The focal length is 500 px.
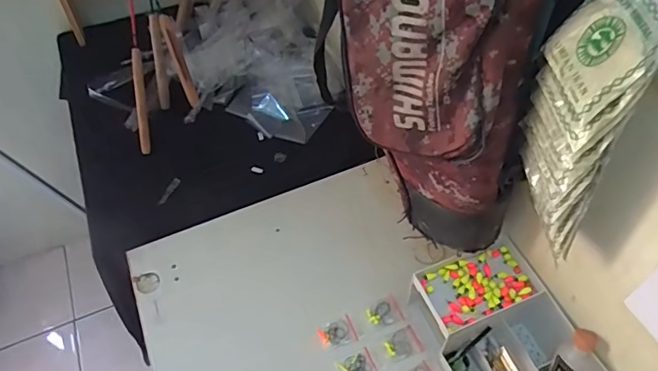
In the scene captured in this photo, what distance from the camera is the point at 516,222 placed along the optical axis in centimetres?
65.0

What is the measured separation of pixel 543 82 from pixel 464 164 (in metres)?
0.123

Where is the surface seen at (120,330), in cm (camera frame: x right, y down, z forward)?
(-61.1, 42.4, 145.1)

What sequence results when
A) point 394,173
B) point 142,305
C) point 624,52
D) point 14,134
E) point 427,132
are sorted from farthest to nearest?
point 14,134, point 142,305, point 394,173, point 427,132, point 624,52

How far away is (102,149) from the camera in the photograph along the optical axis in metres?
0.879

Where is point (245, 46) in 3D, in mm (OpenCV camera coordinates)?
(-163, -270, 962)

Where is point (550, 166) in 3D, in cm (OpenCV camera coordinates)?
(19.1, -1.6, 42.9)

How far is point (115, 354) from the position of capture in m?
1.448

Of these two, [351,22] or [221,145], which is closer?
[351,22]

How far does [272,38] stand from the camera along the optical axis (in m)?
0.984

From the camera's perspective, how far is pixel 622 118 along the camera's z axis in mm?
360

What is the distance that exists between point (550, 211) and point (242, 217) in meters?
0.498

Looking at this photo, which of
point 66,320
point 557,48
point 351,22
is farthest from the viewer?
point 66,320

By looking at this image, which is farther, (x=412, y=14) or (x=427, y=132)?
(x=427, y=132)

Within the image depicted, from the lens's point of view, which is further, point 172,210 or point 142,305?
point 172,210

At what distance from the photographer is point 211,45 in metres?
1.003

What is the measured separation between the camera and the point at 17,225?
1.368 m

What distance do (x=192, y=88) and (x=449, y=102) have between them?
1.916 ft

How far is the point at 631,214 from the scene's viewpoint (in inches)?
18.47

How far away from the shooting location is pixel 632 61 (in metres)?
0.338

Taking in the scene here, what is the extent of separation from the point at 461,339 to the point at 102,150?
672 millimetres

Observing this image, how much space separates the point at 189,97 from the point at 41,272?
89.5 centimetres

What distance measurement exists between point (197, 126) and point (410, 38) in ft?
1.878
